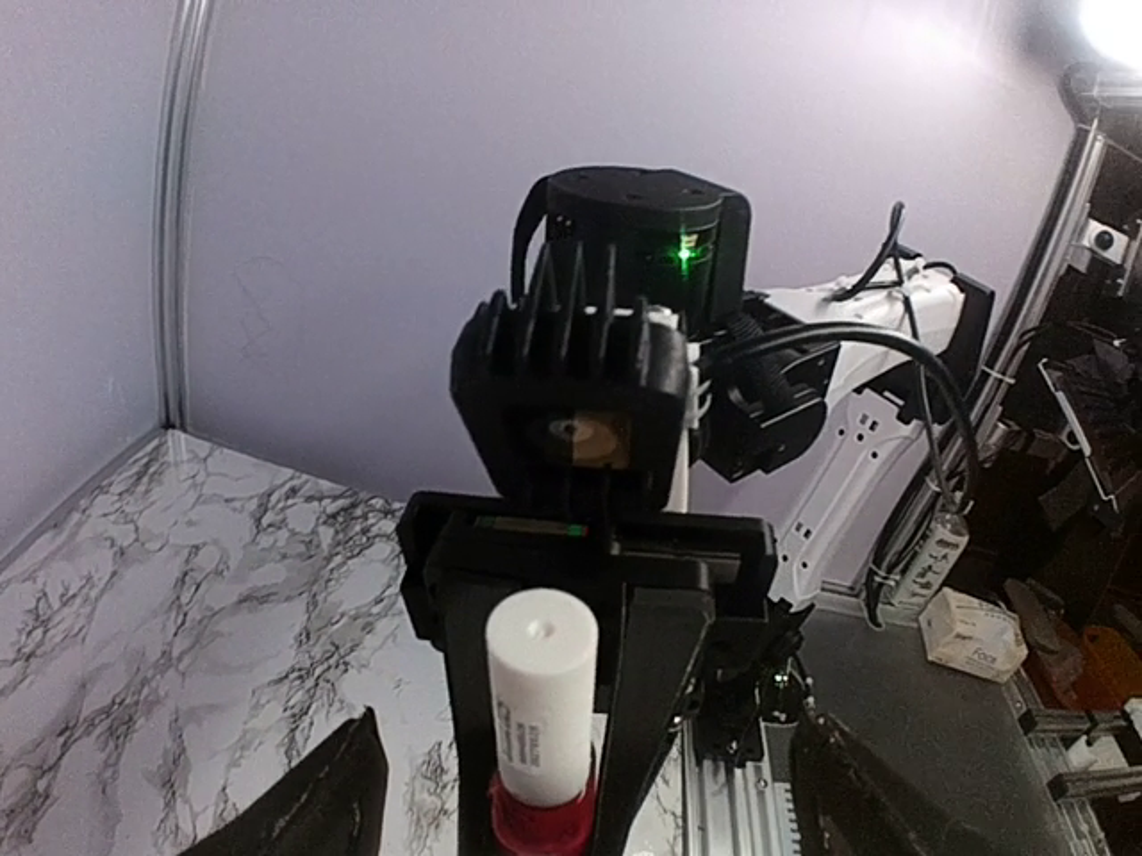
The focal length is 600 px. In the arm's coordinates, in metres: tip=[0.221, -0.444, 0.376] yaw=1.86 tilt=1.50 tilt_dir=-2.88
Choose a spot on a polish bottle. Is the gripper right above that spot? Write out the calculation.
Polish bottle: pixel (541, 824)
Spot straight below the gripper: (585, 758)
Gap right in the picture ≈ -0.004 m
Gap up in the picture ≈ -0.007 m
Picture right, in the arm's axes = (cos(yaw), sin(yaw)) = (cos(1.86), sin(1.86)) = (-0.285, 0.958)
Picture up, in the arm's axes = (-sin(yaw), cos(yaw)) = (-0.958, -0.285)
Move = gap right * picture right + gap up * picture up = -0.004 * (-0.285, 0.958) + (-0.007) * (-0.958, -0.285) = (0.008, -0.002) m
Goal = tip + move = (0.221, -0.444) + (0.008, -0.002) = (0.229, -0.446) m
Length of the move = sqrt(0.008^2 + (-0.002)^2) = 0.008 m
Lined up (within 0.02 m)? 0.008 < 0.02, so yes
